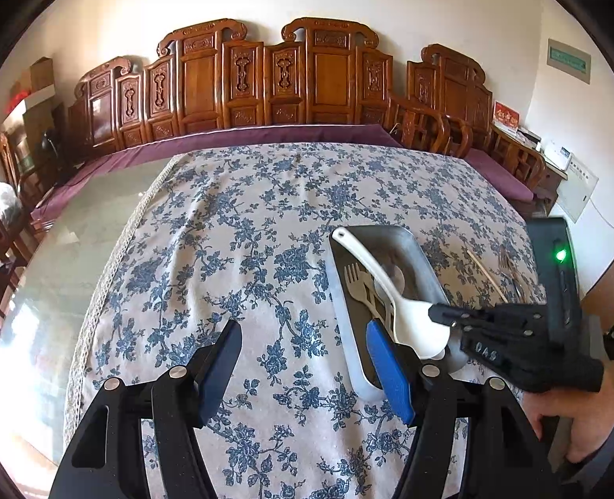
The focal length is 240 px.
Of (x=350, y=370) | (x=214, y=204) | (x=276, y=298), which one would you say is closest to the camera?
(x=350, y=370)

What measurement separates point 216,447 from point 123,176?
2.424 feet

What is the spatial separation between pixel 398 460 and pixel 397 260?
272 millimetres

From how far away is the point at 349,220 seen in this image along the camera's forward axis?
0.415 meters

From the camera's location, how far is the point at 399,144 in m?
1.025

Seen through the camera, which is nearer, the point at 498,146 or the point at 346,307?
the point at 346,307

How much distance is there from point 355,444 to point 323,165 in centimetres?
55.5

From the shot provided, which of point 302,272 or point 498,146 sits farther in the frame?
point 498,146

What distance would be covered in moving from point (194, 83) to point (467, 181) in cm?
135.8

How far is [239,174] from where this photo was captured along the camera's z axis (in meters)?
0.526

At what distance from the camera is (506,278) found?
33.5cm

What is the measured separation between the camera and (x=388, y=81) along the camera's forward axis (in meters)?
1.084

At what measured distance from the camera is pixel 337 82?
3.545 ft

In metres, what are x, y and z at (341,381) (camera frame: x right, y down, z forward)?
(0.037, 0.138, 0.226)

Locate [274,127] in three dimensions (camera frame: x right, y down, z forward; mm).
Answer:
(-161, -618, 1115)

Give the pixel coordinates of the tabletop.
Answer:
(61,278)

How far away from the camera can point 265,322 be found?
0.275 m

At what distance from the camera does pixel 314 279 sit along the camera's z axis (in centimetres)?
32.3
